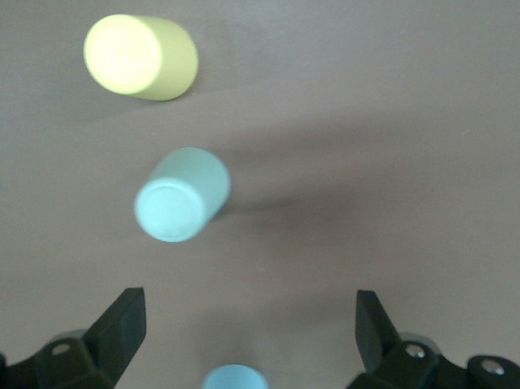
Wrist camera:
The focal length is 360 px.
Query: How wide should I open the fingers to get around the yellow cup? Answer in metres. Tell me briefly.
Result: About 0.062m, judging by the image.
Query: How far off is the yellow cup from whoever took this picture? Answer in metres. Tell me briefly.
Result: Roughly 0.258m.
